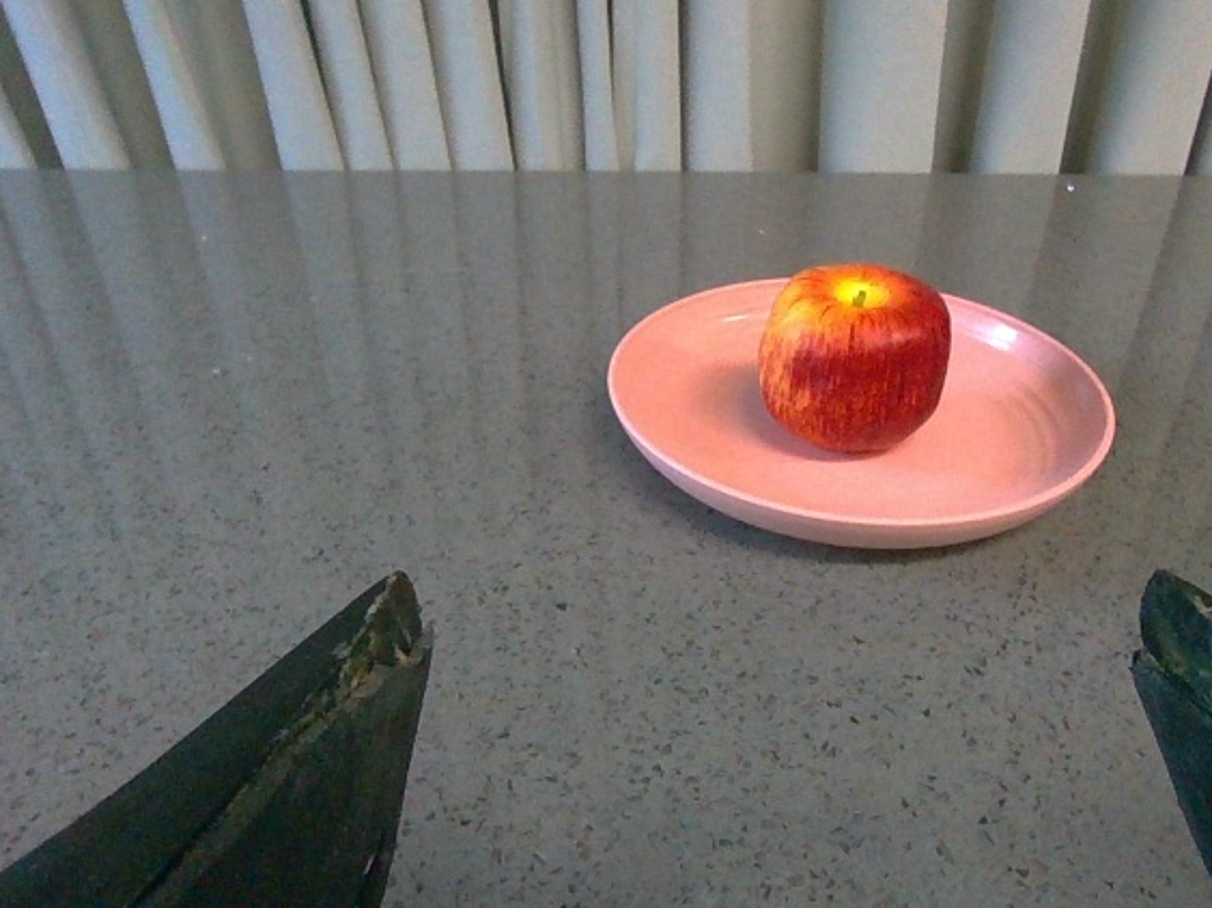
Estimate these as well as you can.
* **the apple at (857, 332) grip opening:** 3 inches
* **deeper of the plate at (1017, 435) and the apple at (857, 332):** The plate
